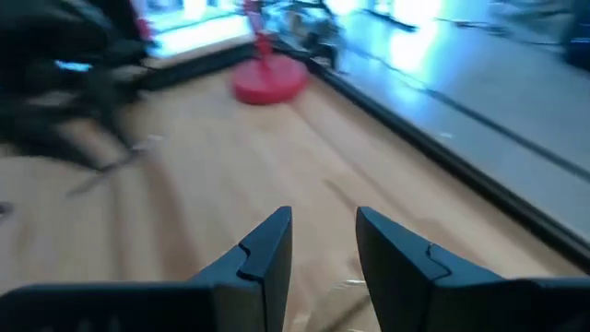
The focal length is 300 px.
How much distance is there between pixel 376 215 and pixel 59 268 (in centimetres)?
38.9

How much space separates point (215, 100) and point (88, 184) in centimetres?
24.9

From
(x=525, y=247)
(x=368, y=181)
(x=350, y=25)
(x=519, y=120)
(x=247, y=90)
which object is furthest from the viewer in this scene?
(x=350, y=25)

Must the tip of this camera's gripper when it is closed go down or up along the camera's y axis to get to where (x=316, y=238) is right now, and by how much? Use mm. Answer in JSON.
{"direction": "down", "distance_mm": 63}

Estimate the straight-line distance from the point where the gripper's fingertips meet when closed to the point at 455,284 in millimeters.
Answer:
56

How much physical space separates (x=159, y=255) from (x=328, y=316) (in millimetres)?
198

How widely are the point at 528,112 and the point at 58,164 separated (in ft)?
7.40

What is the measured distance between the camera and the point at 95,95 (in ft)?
0.83

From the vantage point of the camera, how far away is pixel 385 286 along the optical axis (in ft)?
0.26

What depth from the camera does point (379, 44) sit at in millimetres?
2665

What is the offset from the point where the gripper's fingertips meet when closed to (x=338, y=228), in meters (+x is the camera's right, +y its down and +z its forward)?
(0.033, 0.053, 0.234)

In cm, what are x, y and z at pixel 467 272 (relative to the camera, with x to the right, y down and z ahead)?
(3.5, 2.2, 6.2)

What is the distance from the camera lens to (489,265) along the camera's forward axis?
297 mm

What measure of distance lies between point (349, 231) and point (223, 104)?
13.70 inches

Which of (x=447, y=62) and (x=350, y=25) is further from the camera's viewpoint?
(x=350, y=25)

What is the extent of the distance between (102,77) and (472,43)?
2.98 metres

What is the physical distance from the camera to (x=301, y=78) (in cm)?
56.5

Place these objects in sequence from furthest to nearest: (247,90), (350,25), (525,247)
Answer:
(350,25) > (247,90) > (525,247)

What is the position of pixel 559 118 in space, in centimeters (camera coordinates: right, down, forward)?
(153.0, -27.9, 175.2)

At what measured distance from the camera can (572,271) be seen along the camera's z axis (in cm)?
28.6

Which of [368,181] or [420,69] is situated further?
[420,69]

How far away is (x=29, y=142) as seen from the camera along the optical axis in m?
0.23

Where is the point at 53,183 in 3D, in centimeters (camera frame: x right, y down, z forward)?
(-36.4, 2.6, 43.3)

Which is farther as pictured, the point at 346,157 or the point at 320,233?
the point at 346,157

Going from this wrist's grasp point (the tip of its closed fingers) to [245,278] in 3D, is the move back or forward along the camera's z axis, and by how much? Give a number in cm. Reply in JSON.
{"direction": "back", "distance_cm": 5.1}

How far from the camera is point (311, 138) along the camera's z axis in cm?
46.2

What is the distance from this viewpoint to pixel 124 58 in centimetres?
28.1
